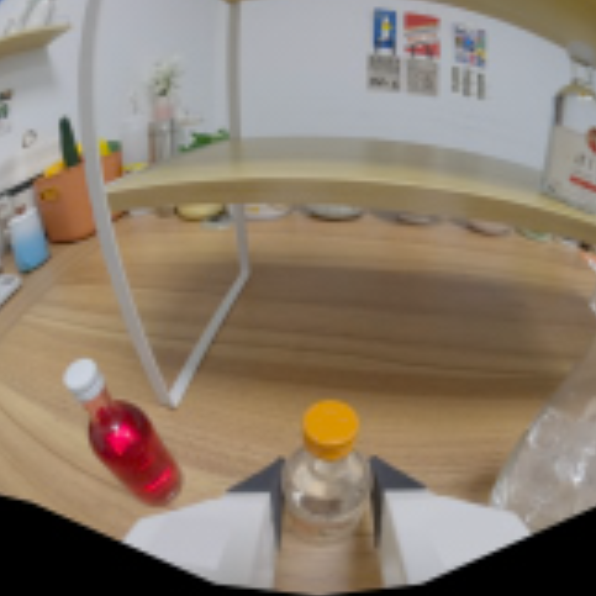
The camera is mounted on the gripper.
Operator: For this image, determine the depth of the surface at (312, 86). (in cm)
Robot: roughly 157.2 cm
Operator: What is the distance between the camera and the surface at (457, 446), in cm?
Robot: roughly 18.0 cm
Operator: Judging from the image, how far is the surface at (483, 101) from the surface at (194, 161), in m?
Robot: roughly 1.988 m
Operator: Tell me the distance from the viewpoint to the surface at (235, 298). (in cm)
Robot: roughly 33.5 cm
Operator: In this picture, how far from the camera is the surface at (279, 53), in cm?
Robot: roughly 147.7 cm
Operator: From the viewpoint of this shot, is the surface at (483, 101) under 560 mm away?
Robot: no
